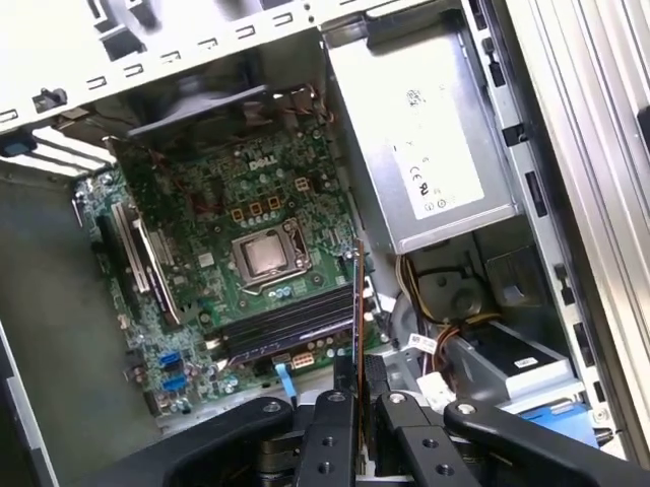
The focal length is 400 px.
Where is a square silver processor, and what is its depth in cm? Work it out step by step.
Position in the image: (271, 254)
Edge pixels: (238, 269), (304, 244)
Span in pixels = √((304 − 238)² + (269 − 244)²) = 71 px
Real span ≈ 6.7 cm
Distance = focal length × real span / span in pixels = 400 × 6.7 / 71 = 37.7 cm
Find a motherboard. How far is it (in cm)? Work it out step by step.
Position in the image: (221, 244)
Edge pixels: (108, 288), (350, 217)
Span in pixels = √((350 − 108)² + (288 − 217)²) = 252 px
Real span ≈ 24.3 cm
Distance = focal length × real span / span in pixels = 400 × 24.3 / 252 = 38.6 cm
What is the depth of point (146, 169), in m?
0.35
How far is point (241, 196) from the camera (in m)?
0.38
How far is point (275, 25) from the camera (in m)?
0.22
